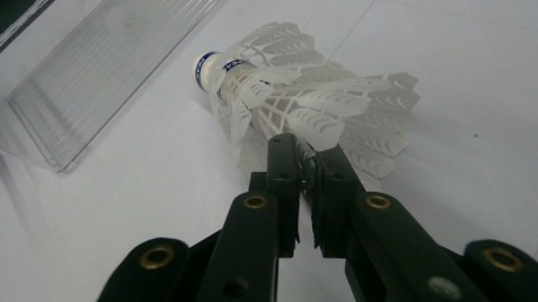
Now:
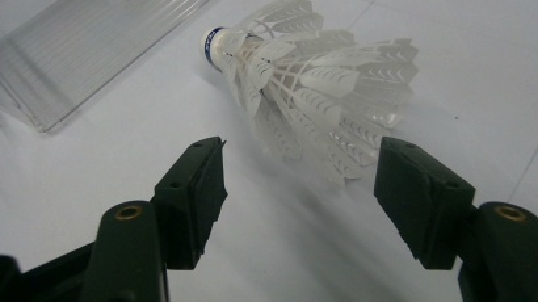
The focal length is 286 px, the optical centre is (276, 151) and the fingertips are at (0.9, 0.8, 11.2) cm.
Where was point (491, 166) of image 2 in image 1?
[520, 195]
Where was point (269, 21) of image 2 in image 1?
[258, 45]
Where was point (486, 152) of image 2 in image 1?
[513, 178]
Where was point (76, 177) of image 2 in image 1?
[89, 218]
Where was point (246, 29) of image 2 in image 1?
[235, 54]
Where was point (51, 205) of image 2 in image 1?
[69, 247]
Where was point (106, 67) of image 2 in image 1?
[111, 100]
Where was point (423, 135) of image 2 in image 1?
[435, 159]
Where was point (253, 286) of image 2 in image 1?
out of view
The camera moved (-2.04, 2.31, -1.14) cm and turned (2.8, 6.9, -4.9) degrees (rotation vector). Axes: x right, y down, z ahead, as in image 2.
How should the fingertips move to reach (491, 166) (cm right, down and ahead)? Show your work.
Same point in image 1: (520, 195)
Lens distortion: small
Corrected for the turn = (520, 195) rotated by (-2.8, -6.9, 4.9) degrees = (463, 223)
Disparity in y = 223 − 166 = 57 px
Pixels from centre = 223 − 151 = 72 px
Depth = (focal length × move down − pixels from centre × move ahead) / disparity = (286 × 2.31 − 72 × (-1.14)) / 57 = (660.66 − (-82.08)) / 57 = 742.74 / 57 = 13.0 cm
Right of the camera = (x − centre x) × depth / focal length = (491 − 276) × 13.0 / 286 = 9.8 cm
Down from the camera = (y − centre y) × depth / focal length = (166 − 151) × 13.0 / 286 = 0.7 cm
Offset = (right, down, depth) − fingertips = (9.8, 0.7, 13.0) − (0.9, 0.8, 11.2) = (8.9, -0.1, 1.8) cm
Would closing now pinch that exact spot? no
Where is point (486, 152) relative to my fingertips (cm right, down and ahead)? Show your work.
Same point in image 1: (513, 178)
Lens distortion: small
Corrected for the turn = (513, 178) rotated by (-2.8, -6.9, 4.9) degrees = (458, 207)
Disparity in y = 207 − 152 = 55 px
Pixels from centre = 207 − 151 = 56 px
Depth = (focal length × move down − pixels from centre × move ahead) / disparity = (286 × 2.31 − 56 × (-1.14)) / 55 = (660.66 − (-63.84)) / 55 = 724.5 / 55 = 13.2 cm
Right of the camera = (x − centre x) × depth / focal length = (486 − 276) × 13.2 / 286 = 9.7 cm
Down from the camera = (y − centre y) × depth / focal length = (152 − 151) × 13.2 / 286 = 0.0 cm
Offset = (right, down, depth) − fingertips = (9.7, 0.0, 13.2) − (0.9, 0.8, 11.2) = (8.8, -0.8, 2.0) cm
Would closing now pinch that exact spot? no
